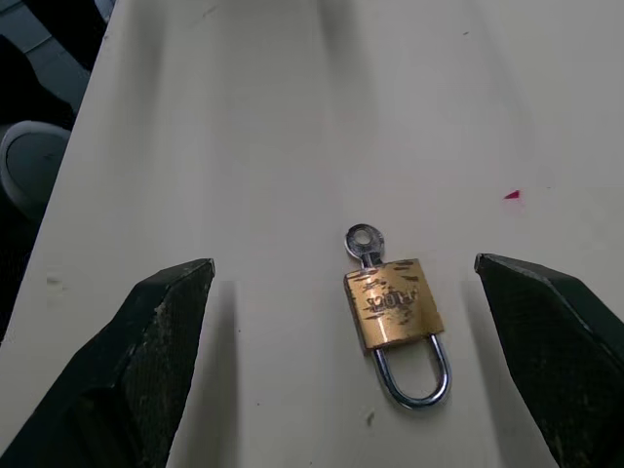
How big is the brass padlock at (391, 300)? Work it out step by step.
Real size ≈ 5.7 cm
Opposite edges: (366, 225), (426, 406)
Size in pixels = sqrt((426 - 366)^2 + (406 - 225)^2) = 191 px
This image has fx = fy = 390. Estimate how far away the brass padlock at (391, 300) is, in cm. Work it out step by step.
Distance from the camera = focal length * real size / size in pixels = 390 * 5.7 / 191 = 11.6 cm
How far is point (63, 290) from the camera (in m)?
0.124
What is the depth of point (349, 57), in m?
0.173
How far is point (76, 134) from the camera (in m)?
0.158
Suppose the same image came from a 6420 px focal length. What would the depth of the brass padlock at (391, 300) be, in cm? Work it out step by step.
Distance from the camera = focal length * real size / size in pixels = 6420 * 5.7 / 191 = 191.6 cm
